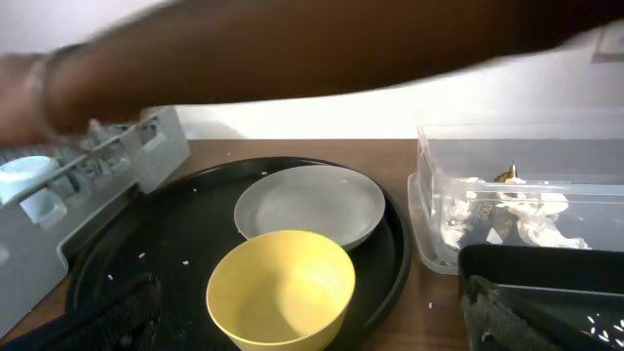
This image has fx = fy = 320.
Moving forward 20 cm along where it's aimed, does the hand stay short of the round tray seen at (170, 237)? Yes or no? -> yes
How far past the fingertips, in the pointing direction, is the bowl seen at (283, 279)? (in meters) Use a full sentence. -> The remaining forward travel before the fingers are even with the bowl seen at (283, 279) is 0.164 m.
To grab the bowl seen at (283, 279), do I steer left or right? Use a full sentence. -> Horizontally, the bowl seen at (283, 279) is offset from the gripper to the left.
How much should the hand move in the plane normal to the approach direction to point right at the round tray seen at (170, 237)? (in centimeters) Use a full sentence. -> Move the gripper 17.5 cm to the left and 16.3 cm down.
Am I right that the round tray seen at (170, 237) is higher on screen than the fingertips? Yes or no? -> Yes.
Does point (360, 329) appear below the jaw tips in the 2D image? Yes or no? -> Yes.
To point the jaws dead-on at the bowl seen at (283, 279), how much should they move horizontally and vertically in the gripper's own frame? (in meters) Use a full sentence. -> It's 0.026 m to the left and 0.148 m down in the gripper's frame.
